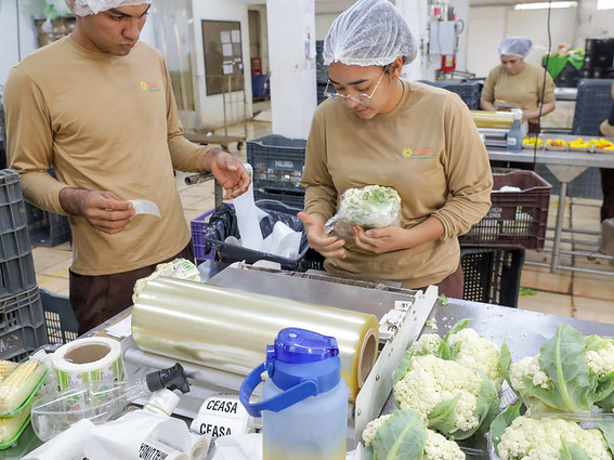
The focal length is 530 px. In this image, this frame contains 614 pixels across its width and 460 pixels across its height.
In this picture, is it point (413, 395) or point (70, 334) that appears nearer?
point (413, 395)

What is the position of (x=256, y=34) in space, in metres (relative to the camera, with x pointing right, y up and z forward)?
(-1.35, 5.22, 14.13)

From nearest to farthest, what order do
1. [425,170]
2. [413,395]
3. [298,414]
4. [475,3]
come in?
[298,414], [413,395], [425,170], [475,3]

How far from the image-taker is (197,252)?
3.74 meters

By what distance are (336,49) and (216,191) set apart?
134 cm

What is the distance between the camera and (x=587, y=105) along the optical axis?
6.07 meters

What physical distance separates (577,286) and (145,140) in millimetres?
3597

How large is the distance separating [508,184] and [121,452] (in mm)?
3201

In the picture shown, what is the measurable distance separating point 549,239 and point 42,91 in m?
4.65

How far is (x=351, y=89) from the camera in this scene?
1773mm

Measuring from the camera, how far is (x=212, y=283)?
63.7 inches

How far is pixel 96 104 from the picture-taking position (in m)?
1.91

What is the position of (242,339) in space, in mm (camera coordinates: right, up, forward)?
(-145, -245, 1203)

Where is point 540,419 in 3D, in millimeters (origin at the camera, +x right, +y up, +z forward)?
(452, -366, 1023)

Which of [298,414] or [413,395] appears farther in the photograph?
[413,395]

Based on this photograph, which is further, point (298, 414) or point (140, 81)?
point (140, 81)

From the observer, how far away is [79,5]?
1820 mm

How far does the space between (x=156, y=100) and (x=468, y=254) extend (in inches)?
82.0

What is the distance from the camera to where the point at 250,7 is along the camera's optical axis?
530 inches

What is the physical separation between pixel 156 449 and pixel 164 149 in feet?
4.48

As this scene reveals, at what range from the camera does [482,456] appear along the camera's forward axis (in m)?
1.10

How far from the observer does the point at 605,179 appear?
14.8ft

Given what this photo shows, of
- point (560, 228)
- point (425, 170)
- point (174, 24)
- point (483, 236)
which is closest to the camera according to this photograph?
point (425, 170)
